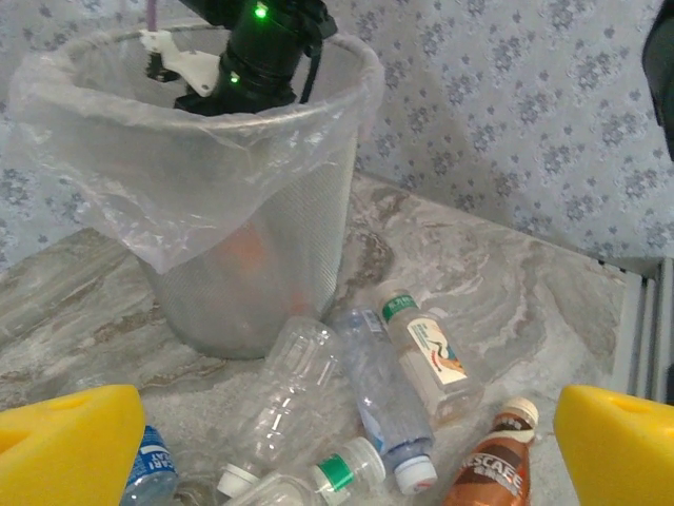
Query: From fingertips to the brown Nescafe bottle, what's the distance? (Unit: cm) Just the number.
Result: 28.0
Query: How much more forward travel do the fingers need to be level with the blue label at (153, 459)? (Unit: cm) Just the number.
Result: 14.5
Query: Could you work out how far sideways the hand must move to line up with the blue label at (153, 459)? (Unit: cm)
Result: left 14.8
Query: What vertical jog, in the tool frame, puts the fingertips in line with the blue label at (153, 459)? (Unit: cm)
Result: down 20.6
